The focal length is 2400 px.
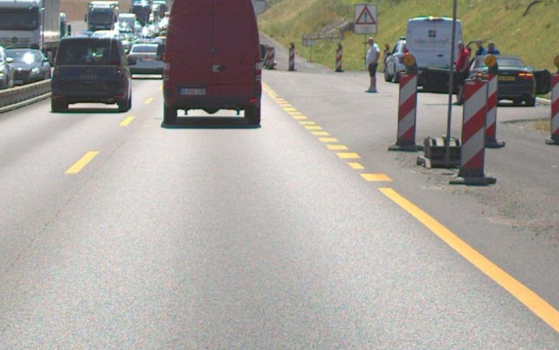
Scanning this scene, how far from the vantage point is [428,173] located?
30.2 m

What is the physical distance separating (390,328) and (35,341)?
6.77 ft

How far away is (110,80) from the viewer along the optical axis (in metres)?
55.3

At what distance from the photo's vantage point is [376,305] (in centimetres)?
1474

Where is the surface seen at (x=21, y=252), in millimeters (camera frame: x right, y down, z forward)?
(-1973, 587, 18315)

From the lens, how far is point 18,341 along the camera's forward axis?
504 inches

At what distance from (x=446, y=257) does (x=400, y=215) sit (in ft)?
13.9

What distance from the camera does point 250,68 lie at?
46.5 meters

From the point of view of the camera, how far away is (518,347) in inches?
506

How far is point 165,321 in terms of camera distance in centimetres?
1370

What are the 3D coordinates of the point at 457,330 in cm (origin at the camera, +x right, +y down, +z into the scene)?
(100, 86, 1356)

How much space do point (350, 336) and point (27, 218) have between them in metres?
9.08

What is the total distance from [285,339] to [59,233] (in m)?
7.23

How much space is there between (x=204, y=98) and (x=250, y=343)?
33.8m

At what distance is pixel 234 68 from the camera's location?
46.4 m

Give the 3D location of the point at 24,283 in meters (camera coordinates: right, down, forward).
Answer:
(-1.67, 0.71, 15.75)

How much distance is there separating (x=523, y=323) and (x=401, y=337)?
2.98 ft

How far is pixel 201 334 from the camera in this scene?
13.1 meters
